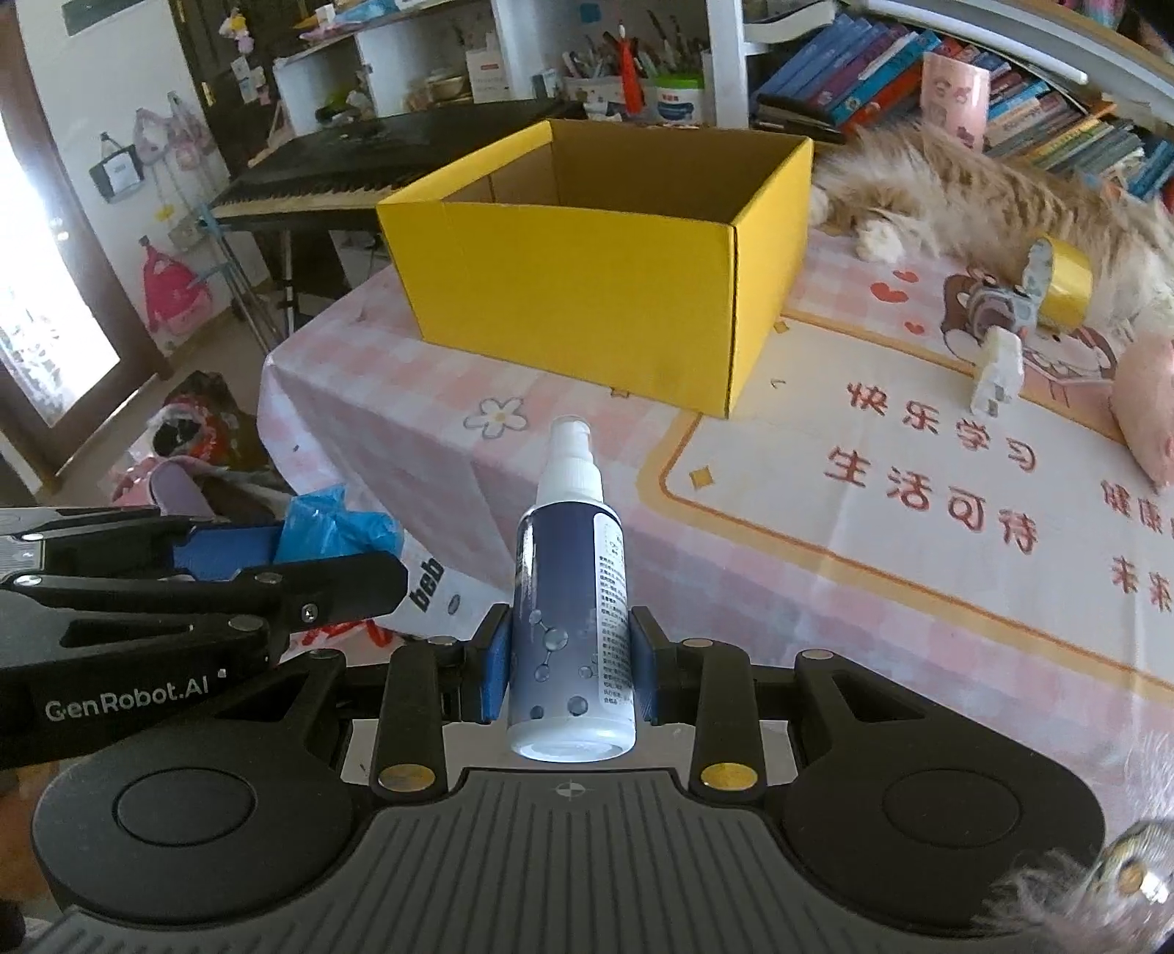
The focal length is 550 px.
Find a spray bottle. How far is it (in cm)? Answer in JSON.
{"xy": [573, 610], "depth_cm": 12.5}
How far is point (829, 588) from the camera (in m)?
0.226
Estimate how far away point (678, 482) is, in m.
0.277
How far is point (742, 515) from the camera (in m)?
0.258
